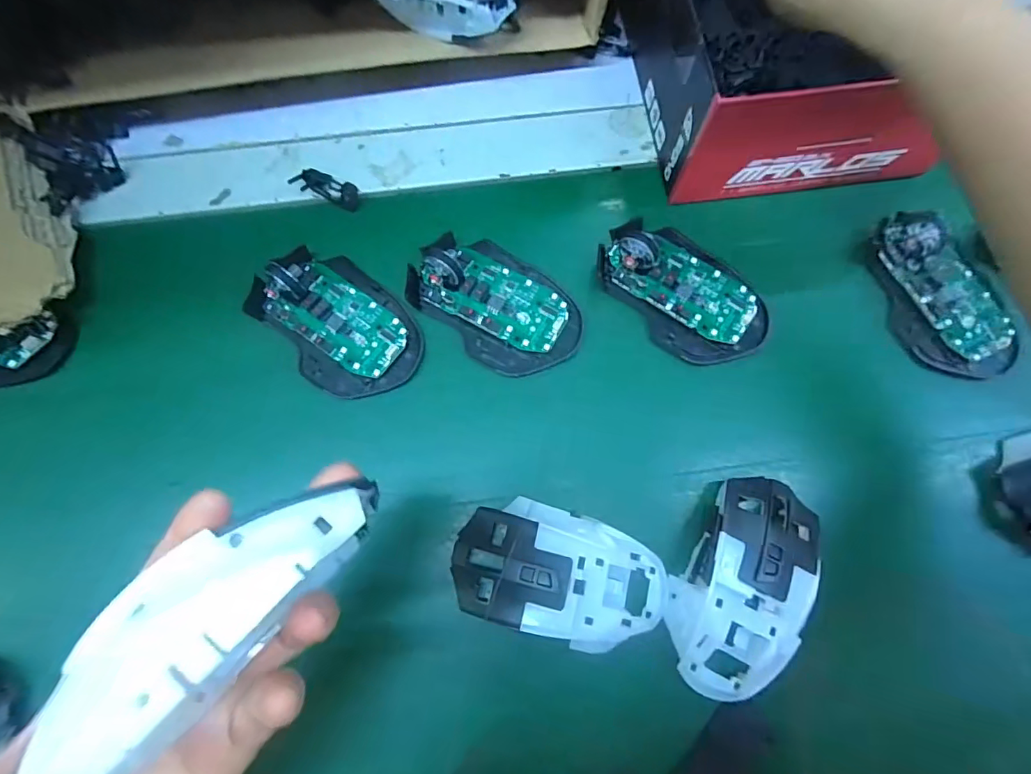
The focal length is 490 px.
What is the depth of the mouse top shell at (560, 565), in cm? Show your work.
Edge pixels: (455, 541), (664, 610)
Real size ~ 11.7 cm
Size in the image = sqrt((664 - 455)**2 + (610 - 541)**2) = 220 px
Depth = focal length * real size / size in the image = 490 * 11.7 / 220 = 26.1 cm
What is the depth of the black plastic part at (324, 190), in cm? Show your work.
Edge pixels: (291, 177), (358, 207)
Real size ~ 5.1 cm
Size in the image = sqrt((358 - 291)**2 + (207 - 177)**2) = 73 px
Depth = focal length * real size / size in the image = 490 * 5.1 / 73 = 34.2 cm
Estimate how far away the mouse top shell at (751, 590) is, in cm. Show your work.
Edge pixels: (796, 495), (691, 688)
Real size ~ 11.7 cm
Size in the image = sqrt((796 - 691)**2 + (688 - 495)**2) = 220 px
Depth = focal length * real size / size in the image = 490 * 11.7 / 220 = 26.1 cm
